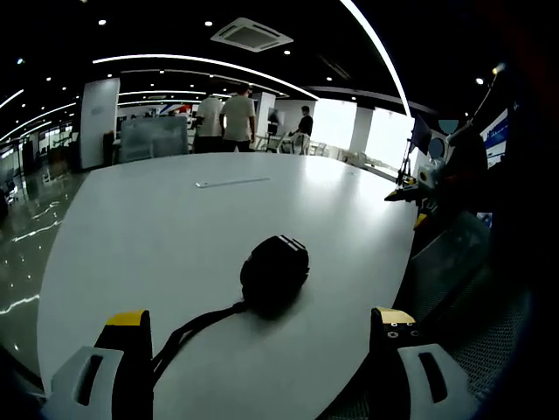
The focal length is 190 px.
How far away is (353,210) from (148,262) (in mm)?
563

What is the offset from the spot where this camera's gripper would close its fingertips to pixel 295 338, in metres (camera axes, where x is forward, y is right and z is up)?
(0.066, 0.025, -0.078)

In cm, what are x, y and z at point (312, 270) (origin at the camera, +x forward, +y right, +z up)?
(28.8, 6.7, -8.3)

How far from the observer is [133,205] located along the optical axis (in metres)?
0.365

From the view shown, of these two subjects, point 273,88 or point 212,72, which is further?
point 273,88

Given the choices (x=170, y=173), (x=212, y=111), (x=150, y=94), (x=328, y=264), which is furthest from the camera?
(x=150, y=94)

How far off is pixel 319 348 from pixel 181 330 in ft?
0.511

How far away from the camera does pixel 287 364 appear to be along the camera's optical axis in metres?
0.151

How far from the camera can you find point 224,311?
0.645 ft

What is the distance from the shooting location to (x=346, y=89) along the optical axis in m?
3.980

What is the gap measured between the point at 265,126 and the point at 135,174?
5797 millimetres

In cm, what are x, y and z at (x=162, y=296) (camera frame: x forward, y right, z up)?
(19.4, -13.8, -9.8)

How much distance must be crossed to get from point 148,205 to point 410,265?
63.9 centimetres

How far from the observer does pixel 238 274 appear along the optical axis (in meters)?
0.258

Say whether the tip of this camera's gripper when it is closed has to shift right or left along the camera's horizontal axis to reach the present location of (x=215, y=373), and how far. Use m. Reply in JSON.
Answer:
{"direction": "left", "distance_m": 0.058}

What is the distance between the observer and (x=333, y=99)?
482.9cm

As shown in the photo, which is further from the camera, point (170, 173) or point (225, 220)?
point (170, 173)

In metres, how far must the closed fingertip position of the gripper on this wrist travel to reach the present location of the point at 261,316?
0.105

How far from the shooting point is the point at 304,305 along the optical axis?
0.738ft

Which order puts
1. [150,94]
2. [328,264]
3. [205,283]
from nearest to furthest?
[205,283], [328,264], [150,94]

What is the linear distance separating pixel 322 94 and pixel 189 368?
21.899ft

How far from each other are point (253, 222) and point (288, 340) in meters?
0.257

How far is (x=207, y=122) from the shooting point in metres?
2.430

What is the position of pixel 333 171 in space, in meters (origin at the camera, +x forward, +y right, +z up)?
(1.091, 0.390, 0.305)

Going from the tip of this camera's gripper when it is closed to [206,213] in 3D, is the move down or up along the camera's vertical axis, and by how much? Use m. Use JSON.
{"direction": "up", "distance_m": 0.073}

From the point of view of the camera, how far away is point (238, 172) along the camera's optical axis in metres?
0.701
